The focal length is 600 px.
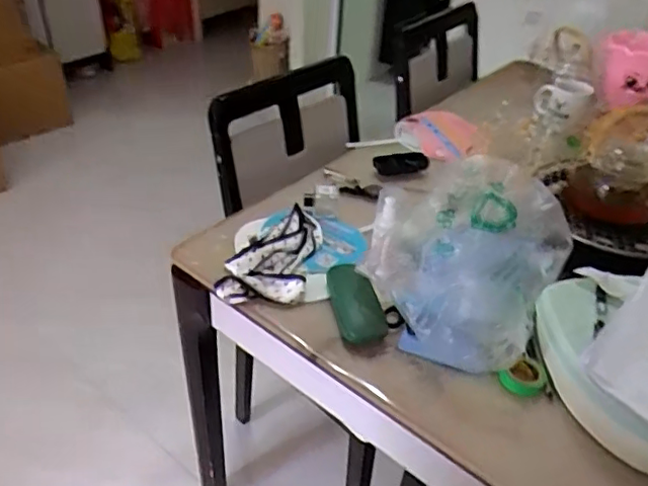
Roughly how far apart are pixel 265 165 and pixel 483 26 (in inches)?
66.52

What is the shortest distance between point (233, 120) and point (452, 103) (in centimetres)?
66.7

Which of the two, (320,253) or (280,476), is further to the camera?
(280,476)

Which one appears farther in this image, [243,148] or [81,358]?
[81,358]

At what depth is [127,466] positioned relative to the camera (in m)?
1.62

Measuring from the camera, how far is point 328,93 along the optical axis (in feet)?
4.06

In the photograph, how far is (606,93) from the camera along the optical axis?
145.6cm

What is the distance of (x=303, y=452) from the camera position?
161.9 cm

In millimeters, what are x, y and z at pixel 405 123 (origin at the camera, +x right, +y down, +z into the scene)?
(191, -283, 1425)

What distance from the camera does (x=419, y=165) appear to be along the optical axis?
4.168ft

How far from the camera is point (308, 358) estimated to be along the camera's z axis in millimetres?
871

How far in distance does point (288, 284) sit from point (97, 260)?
112.9 cm

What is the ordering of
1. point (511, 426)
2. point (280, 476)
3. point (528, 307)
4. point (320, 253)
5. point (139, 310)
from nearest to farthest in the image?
point (511, 426) → point (528, 307) → point (320, 253) → point (280, 476) → point (139, 310)

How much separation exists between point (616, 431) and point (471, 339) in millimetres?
185

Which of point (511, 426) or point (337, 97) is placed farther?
point (337, 97)

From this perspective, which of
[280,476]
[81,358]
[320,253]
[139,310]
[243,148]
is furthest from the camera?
[81,358]

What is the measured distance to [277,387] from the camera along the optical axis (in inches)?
63.68

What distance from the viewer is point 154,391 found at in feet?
5.59

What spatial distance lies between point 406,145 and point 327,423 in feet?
2.62

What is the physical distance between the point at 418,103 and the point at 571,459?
3.732 ft

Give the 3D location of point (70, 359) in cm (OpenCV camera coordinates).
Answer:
(-88.3, 40.7, 202.1)

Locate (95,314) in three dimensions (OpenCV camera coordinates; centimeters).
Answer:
(-75.4, 23.6, 192.4)

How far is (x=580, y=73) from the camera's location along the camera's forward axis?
1.58m
